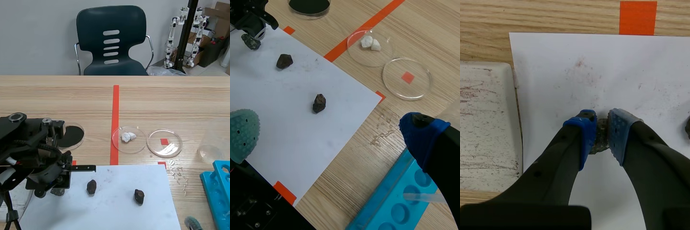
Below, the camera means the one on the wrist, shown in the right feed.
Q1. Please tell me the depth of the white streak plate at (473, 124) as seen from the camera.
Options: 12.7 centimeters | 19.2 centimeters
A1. 12.7 centimeters

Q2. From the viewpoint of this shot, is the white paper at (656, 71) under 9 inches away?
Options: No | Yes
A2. Yes

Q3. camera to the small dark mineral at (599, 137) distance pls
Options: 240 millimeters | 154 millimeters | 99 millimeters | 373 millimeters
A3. 154 millimeters

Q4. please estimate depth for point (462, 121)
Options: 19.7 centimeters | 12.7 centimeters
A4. 12.7 centimeters

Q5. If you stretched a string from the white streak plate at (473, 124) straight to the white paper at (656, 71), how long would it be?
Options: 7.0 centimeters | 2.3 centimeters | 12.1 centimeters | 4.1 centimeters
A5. 12.1 centimeters

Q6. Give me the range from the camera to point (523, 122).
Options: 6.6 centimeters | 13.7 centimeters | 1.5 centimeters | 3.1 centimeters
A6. 13.7 centimeters

